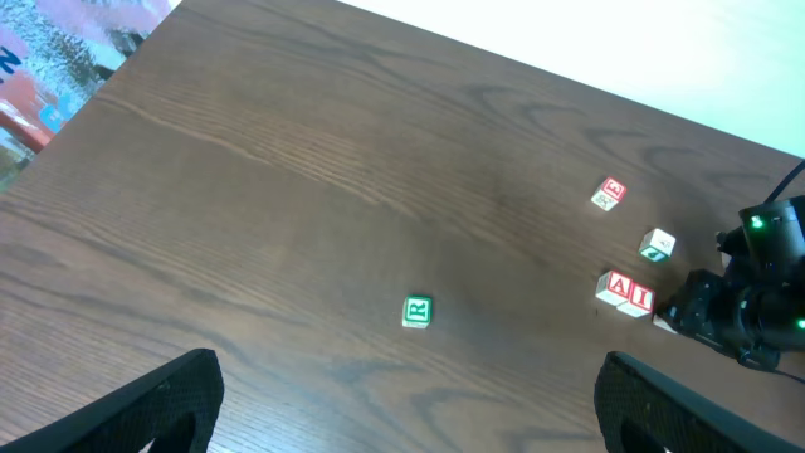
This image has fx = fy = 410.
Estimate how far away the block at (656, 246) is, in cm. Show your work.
Actual size ≈ 4.2 cm
Endpoints: (650, 259), (664, 231)
Apparent size = √((664 − 650)² + (259 − 231)²) = 31 px
Depth = focal length × actual size / apparent size = 410 × 4.2 / 31 = 55.5 cm
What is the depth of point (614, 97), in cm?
68.1
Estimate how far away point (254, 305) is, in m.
0.491
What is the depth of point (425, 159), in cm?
59.7
